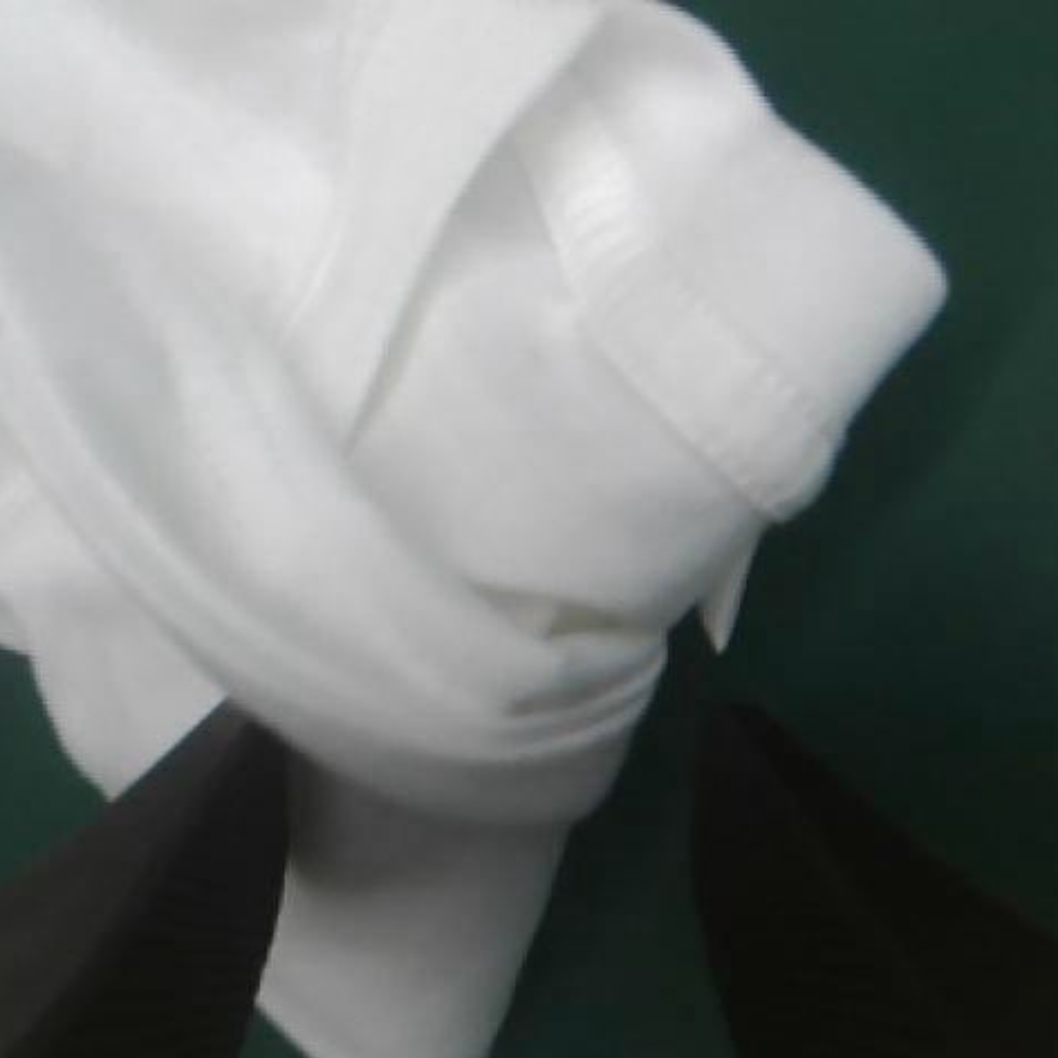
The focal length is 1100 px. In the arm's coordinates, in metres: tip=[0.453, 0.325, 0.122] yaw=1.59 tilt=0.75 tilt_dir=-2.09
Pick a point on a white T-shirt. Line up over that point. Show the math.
White T-shirt: pixel (438, 404)
Where the gripper would land: (489, 777)
Error right in the image ≈ -0.001 m
Error up in the image ≈ 0.040 m
Image right, in the arm's axes = (cos(yaw), sin(yaw)) = (cos(1.59), sin(1.59)) = (-0.019, 1.000)
Image up, in the arm's axes = (-sin(yaw), cos(yaw)) = (-1.000, -0.019)
Move = error right · image right + error up · image up = -0.001 · (-0.019, 1.000) + 0.040 · (-1.000, -0.019) = (-0.040, -0.002) m
New position = tip + move = (0.453, 0.325) + (-0.040, -0.002) = (0.413, 0.323) m
Distance to move = √((-0.040)² + (-0.002)²) = 0.040 m
Lined up already (within 0.02 m)? 0.040 ≥ 0.02, so no
